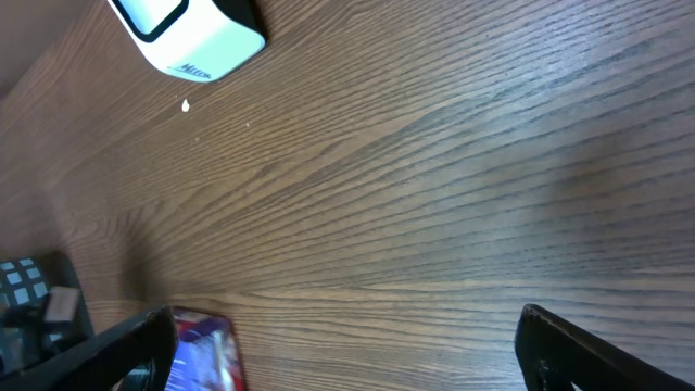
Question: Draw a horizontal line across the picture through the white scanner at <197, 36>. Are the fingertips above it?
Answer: No.

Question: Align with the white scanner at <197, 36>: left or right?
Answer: Pretty sure it's left.

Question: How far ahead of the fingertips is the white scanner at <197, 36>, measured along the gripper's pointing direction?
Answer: 21.2 centimetres more.

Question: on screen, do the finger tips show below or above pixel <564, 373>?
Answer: The finger tips appear above pixel <564, 373> in the picture.

